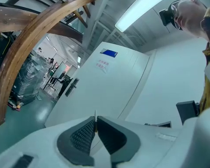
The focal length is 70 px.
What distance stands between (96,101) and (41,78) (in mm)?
1276

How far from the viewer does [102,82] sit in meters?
0.902

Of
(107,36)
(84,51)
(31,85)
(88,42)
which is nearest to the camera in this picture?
(31,85)

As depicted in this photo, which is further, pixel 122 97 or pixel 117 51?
pixel 117 51

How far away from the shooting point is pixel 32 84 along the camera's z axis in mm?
795

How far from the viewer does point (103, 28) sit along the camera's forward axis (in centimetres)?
118.5

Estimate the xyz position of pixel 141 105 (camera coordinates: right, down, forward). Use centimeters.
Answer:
(39.5, 22.1, 66.8)

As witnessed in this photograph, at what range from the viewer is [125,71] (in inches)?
35.33

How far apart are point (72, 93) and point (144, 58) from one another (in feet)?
4.008

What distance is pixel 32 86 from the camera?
2.660 feet

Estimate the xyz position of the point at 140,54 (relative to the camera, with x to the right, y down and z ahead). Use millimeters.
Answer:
(552, -443, 936)

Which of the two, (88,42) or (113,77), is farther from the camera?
(88,42)

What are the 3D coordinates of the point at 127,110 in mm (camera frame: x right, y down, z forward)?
(264, 295, 720)

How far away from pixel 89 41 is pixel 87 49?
543 millimetres

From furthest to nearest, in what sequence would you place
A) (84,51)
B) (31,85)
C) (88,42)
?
(84,51) > (88,42) > (31,85)

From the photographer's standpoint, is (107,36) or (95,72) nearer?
(95,72)

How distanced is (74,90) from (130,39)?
1.452 m

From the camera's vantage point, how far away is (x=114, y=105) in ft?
2.576

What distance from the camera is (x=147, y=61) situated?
34.76 inches

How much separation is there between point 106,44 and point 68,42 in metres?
2.748

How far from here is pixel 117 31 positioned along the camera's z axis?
1103 millimetres

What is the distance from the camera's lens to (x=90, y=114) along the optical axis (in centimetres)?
79.0

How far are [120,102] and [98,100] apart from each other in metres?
0.267
